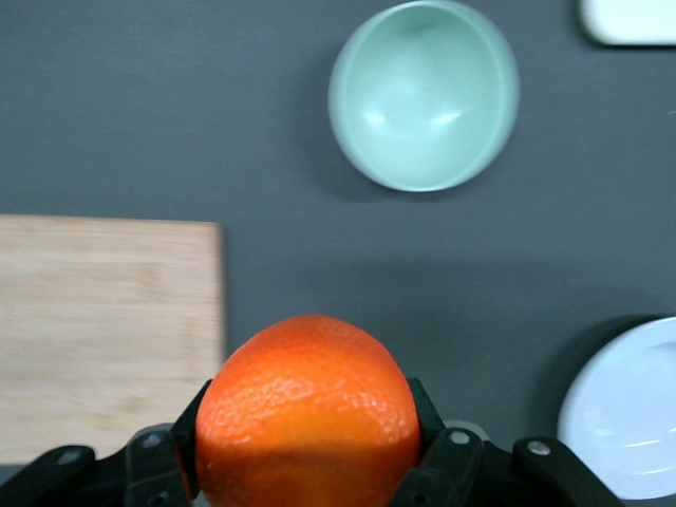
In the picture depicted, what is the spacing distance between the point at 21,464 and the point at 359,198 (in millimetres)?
416

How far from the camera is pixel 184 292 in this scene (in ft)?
1.196

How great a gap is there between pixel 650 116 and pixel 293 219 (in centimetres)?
34.6

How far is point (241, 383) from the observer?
120 millimetres

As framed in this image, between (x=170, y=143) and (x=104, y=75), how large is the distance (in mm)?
71

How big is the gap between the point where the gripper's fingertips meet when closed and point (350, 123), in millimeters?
231

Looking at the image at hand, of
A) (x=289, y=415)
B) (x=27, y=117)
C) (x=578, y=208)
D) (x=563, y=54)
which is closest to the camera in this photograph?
(x=289, y=415)

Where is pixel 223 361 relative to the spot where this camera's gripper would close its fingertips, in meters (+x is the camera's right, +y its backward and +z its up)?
(-0.103, -0.228, -0.038)

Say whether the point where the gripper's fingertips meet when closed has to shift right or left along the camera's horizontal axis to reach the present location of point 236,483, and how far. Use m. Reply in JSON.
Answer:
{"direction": "left", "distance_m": 0.019}

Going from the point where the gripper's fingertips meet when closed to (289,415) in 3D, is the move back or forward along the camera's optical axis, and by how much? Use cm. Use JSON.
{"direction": "back", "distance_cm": 5.0}

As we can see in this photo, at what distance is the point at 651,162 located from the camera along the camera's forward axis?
39.0 centimetres

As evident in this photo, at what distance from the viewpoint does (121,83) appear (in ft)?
1.083

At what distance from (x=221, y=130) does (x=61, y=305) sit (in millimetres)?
209

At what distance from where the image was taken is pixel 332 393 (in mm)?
117

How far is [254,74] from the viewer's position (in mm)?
339

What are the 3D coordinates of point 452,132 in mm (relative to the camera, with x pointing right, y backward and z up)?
(95, -347, 107)

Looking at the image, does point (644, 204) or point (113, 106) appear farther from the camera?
point (644, 204)

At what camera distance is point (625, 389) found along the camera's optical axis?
431mm

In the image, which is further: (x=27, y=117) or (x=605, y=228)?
(x=605, y=228)

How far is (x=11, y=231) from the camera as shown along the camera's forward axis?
0.338 metres

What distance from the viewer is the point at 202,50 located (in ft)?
1.083

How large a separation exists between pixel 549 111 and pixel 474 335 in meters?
0.224

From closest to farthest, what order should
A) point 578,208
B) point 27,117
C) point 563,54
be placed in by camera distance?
point 27,117 < point 563,54 < point 578,208

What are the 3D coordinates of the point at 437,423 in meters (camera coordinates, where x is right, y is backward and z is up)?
(0.029, -0.121, -0.049)

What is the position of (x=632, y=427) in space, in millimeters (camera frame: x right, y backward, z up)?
(317, -443, -185)

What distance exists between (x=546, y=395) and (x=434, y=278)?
192 millimetres

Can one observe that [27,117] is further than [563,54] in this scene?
No
